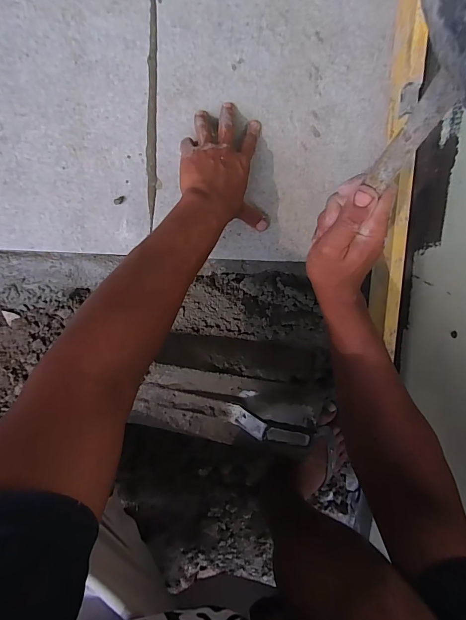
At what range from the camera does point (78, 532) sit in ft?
0.698

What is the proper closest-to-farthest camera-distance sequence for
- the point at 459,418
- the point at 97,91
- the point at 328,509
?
the point at 459,418 < the point at 97,91 < the point at 328,509

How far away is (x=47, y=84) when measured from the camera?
46.1cm

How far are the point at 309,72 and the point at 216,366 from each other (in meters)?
0.444

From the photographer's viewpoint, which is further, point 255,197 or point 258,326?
point 258,326

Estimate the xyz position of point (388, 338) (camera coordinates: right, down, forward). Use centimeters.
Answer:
(22.4, 4.0, 50.3)

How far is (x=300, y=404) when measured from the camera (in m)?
0.544

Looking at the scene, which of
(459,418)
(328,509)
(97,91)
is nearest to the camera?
(459,418)

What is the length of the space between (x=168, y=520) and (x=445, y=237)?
694 millimetres

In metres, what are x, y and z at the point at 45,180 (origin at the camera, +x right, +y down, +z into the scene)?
(-0.254, -0.175, 0.474)

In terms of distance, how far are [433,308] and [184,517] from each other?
0.595 meters

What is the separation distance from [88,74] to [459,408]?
2.105 feet

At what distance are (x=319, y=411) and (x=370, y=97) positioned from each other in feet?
1.562

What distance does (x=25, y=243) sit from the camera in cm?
48.0

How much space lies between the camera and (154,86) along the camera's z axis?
47.9 cm

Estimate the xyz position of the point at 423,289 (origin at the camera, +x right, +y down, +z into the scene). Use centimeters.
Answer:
(26.8, -2.8, 49.3)

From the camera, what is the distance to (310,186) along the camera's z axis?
519mm

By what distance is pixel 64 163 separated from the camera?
475 mm

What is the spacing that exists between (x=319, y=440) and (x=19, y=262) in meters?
0.543

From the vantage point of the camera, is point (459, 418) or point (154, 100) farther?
point (154, 100)

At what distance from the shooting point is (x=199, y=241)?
1.165 feet

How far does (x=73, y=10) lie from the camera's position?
18.02 inches

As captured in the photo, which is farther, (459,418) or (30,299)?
(30,299)
